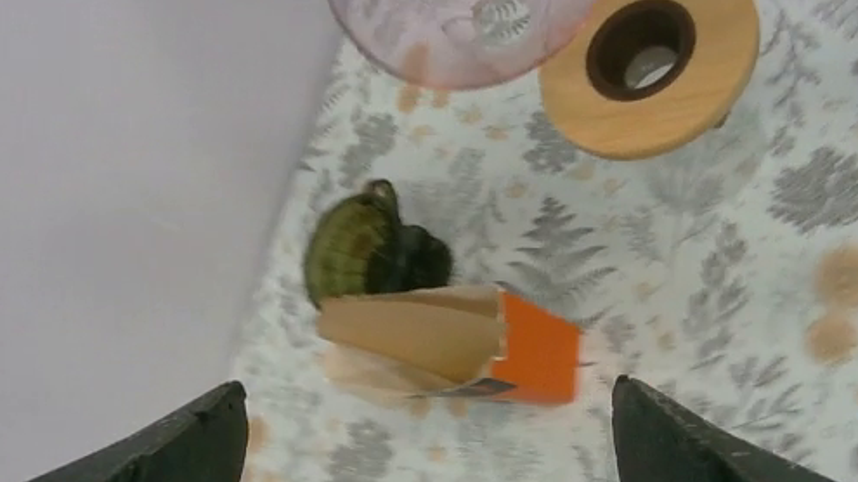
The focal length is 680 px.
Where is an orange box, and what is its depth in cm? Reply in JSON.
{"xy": [467, 342], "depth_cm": 40.6}
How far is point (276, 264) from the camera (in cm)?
71.6
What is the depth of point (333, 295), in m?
0.57
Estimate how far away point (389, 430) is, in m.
0.59
